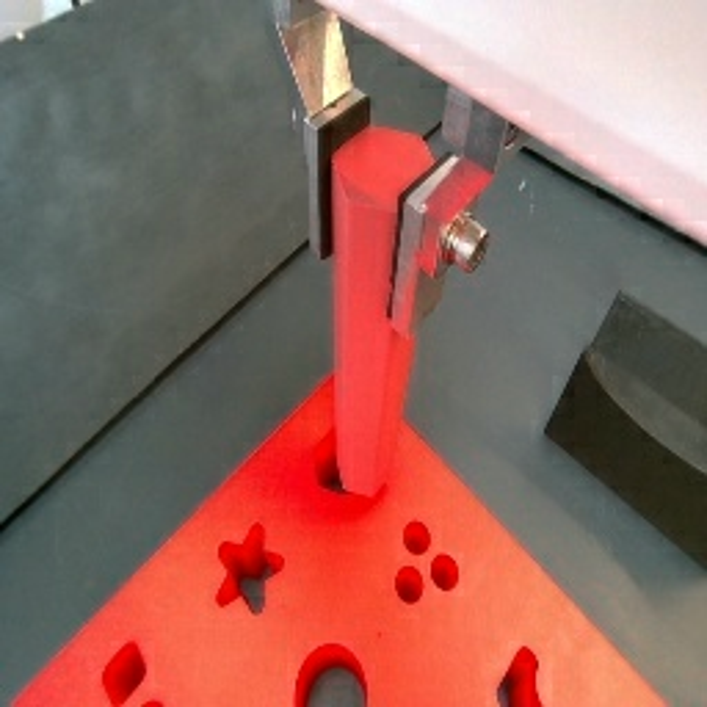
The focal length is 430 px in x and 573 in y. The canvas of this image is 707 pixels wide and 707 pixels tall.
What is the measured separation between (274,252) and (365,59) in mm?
230

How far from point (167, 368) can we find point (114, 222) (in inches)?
3.76

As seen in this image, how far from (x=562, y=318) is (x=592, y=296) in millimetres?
38

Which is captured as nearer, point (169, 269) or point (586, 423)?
point (586, 423)

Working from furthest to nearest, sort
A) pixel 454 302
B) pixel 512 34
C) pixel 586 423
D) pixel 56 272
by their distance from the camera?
pixel 454 302 → pixel 56 272 → pixel 586 423 → pixel 512 34

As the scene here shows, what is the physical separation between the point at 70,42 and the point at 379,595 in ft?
1.186

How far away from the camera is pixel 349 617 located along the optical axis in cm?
22.4

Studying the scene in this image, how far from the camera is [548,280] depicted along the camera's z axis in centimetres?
40.0

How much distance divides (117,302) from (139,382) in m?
0.050

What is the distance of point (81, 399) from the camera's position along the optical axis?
32.5 cm

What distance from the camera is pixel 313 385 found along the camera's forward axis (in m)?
0.354

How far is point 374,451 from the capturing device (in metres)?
0.199

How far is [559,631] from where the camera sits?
0.217 m

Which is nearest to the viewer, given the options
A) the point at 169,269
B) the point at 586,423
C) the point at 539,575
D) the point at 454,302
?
the point at 539,575

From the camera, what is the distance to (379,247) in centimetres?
12.7

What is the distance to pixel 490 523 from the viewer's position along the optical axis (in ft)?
0.803

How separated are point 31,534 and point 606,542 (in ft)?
1.302

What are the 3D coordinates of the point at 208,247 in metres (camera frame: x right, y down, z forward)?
(-0.119, -0.071, 0.375)

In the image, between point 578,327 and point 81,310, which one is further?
point 578,327

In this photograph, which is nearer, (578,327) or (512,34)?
(512,34)

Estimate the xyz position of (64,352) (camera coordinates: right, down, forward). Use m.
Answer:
(-0.209, -0.002, 0.319)

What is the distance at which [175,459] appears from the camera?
0.327m

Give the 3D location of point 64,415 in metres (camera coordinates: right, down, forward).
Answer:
(-0.209, 0.033, 0.319)
